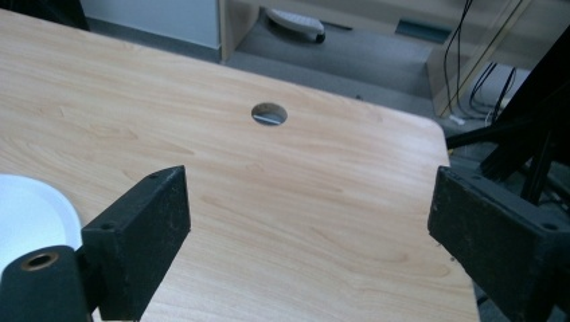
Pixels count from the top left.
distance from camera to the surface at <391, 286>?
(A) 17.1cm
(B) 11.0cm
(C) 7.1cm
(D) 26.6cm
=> D
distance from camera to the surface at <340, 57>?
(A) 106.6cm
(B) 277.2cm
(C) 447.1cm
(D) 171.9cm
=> D
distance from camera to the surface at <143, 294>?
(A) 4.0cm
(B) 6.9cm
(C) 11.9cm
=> B
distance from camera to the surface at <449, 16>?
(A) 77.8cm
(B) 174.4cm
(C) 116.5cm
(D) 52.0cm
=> C
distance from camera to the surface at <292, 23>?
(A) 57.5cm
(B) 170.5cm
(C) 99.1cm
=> B
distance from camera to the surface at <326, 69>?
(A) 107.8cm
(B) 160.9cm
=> B
